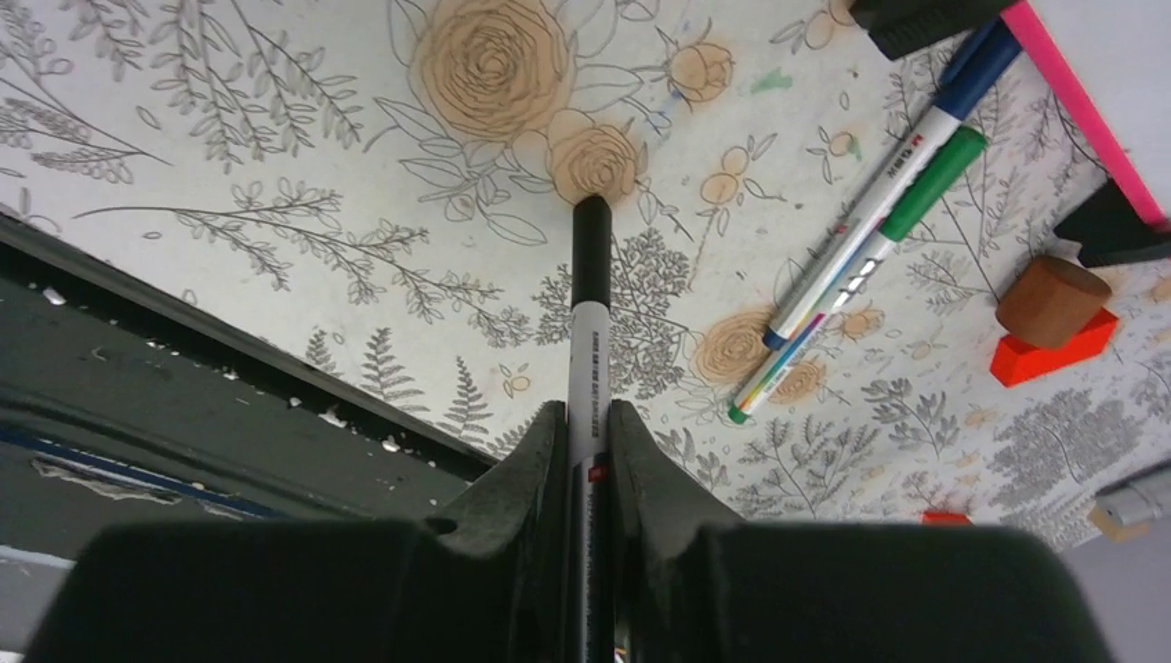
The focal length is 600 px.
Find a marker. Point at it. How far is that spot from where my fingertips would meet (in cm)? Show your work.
Where the fingertips would meet: pixel (587, 412), depth ~ 14.9 cm
Marker: pixel (965, 145), depth ~ 18.9 cm
Forward = object depth - fingertip depth = 18.9 - 14.9 = 4.0 cm
Right of the fingertips ~ 12.1 cm
Down from the fingertips ~ -8.0 cm
Distance = sqrt(forward**2 + right**2 + down**2) = sqrt(4.0**2 + 12.1**2 + (-8.0)**2) = 15.0 cm
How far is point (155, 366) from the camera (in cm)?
18.7
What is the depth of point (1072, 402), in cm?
34.6
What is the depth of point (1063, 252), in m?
0.253
